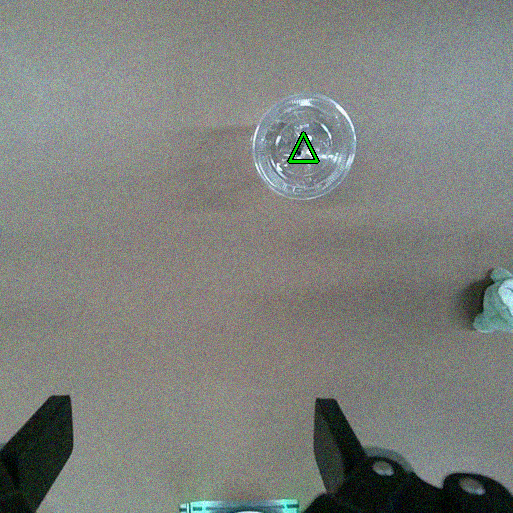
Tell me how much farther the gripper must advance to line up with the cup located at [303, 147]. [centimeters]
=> The cup located at [303, 147] lies ahead of the gripper tips, along the gripper axis, by 24.5 cm.
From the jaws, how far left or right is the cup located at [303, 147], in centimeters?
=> To be in line with the cup located at [303, 147], the fingertips should slide 8.8 cm to the right.
